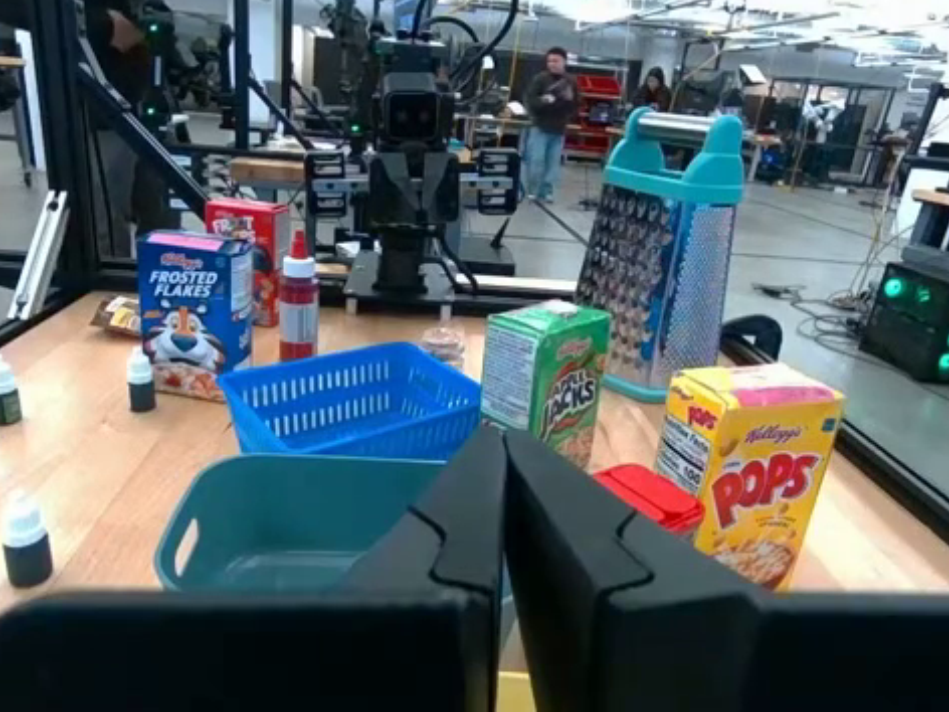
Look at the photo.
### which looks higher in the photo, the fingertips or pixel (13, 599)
the fingertips

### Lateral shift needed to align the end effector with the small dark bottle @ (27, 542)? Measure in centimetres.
21.0 cm to the left

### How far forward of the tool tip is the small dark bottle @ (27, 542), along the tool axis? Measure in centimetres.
16.0 cm

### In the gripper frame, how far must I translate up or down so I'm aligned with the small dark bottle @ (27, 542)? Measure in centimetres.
13.9 cm down

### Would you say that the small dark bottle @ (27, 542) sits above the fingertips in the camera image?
no

